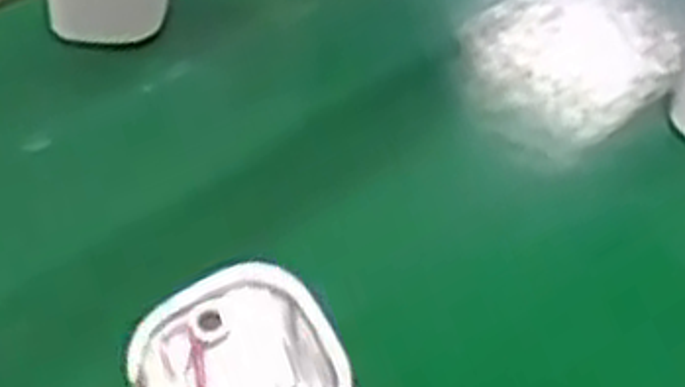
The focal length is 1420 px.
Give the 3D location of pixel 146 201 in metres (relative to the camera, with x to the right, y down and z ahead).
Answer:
(-0.087, 0.003, 0.638)

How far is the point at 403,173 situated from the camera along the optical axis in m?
0.68

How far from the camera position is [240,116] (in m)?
0.68

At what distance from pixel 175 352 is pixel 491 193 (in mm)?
304

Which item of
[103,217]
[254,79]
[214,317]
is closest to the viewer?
[214,317]

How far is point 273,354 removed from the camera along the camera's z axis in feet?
1.34

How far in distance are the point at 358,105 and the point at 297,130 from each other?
3.5 centimetres

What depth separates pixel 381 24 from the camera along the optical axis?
0.74m

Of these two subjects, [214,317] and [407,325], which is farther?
[407,325]

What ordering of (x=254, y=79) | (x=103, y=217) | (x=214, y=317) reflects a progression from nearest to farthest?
(x=214, y=317)
(x=103, y=217)
(x=254, y=79)

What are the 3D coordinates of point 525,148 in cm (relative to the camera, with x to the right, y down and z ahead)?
(8.8, -2.2, 68.0)

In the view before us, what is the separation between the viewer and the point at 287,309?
41.3 cm

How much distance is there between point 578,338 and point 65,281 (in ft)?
0.78

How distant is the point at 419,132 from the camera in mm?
684

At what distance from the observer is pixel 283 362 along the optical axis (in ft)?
1.34

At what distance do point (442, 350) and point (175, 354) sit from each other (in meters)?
0.28

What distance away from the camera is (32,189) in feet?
2.07

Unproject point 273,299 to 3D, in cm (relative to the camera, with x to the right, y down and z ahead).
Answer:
(-2.0, 3.0, 41.4)

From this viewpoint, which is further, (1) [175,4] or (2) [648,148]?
(1) [175,4]

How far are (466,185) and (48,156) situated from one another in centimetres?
19.3

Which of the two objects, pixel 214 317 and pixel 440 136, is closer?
pixel 214 317

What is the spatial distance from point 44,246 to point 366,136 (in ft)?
0.53

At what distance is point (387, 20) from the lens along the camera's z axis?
0.74m
